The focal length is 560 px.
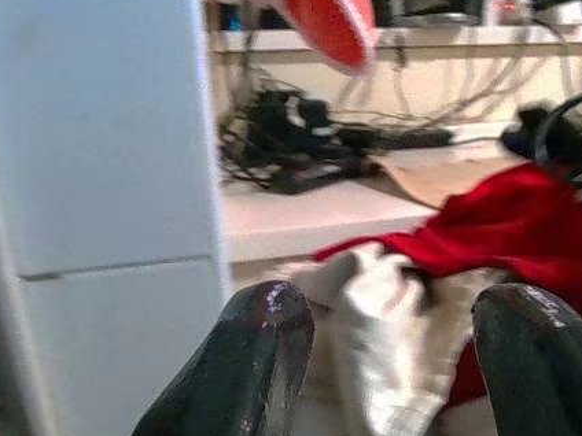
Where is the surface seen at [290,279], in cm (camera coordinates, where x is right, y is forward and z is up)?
(0.0, 39.2, -4.3)

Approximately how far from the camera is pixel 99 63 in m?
0.345

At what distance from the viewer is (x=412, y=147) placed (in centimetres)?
96.6

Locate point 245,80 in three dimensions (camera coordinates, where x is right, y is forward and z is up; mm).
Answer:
(-74, 963, 229)

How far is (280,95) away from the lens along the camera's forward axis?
36.60 inches

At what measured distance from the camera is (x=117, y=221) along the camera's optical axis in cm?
36.8

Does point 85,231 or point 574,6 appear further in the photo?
point 574,6

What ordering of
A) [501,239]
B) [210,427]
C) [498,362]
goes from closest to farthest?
[210,427], [498,362], [501,239]

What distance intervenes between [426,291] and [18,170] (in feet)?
0.858

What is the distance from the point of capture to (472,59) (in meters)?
0.992

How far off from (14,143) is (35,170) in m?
0.019

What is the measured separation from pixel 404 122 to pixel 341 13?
602 mm

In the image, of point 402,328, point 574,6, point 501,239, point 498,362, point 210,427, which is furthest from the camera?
point 574,6

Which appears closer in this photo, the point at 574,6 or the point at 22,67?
the point at 22,67

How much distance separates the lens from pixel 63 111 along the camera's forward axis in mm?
350

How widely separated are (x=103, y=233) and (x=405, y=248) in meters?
0.195

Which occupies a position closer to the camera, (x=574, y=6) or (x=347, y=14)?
(x=347, y=14)

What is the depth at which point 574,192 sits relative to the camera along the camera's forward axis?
0.354 m

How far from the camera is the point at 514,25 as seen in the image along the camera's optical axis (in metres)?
0.977

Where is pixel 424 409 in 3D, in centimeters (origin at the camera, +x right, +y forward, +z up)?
(6.5, 26.3, -9.3)

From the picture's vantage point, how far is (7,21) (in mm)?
345

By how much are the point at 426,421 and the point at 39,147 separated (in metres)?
0.274
